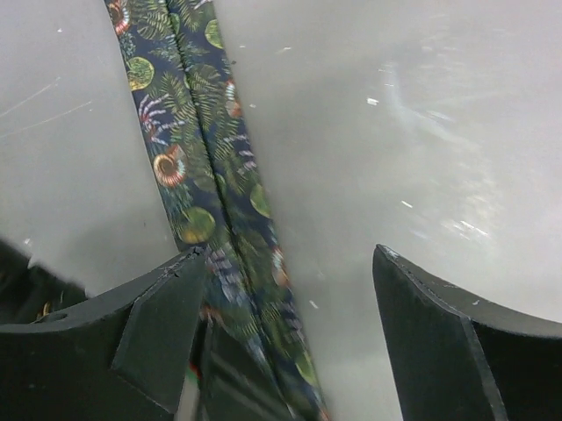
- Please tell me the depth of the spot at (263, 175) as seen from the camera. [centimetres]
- 18.7 centimetres
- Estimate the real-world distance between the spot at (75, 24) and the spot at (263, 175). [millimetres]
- 150 millimetres
